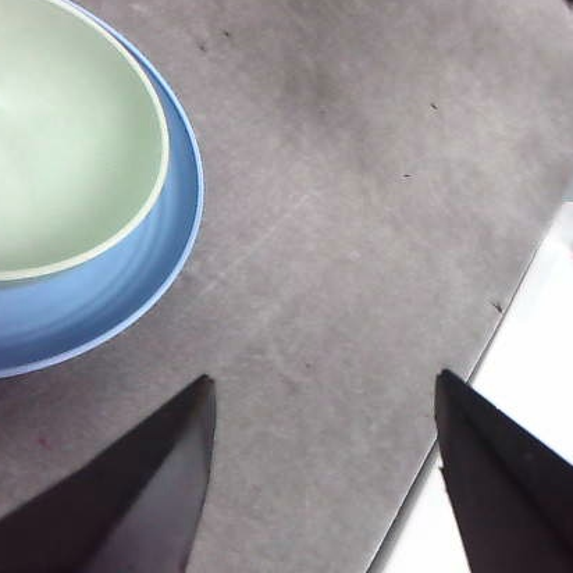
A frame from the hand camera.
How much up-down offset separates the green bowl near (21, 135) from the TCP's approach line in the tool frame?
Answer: About 1.4 cm up.
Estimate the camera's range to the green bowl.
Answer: Somewhere near 29.3 cm.
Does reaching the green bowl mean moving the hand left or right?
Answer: Left, judging by the image.
